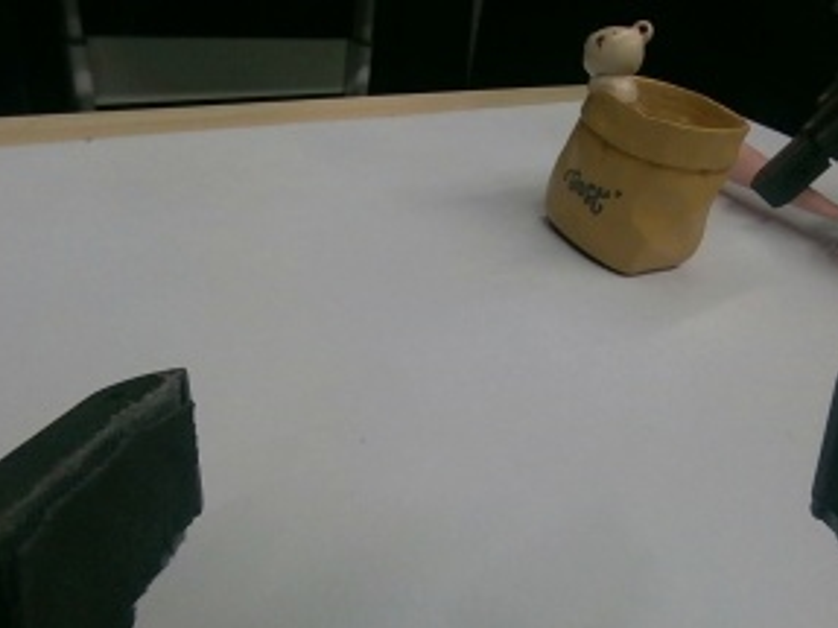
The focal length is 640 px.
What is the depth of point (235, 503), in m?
0.176
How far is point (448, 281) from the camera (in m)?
0.287
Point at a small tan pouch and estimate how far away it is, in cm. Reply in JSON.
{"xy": [649, 153], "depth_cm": 28.5}
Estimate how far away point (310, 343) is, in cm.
23.7
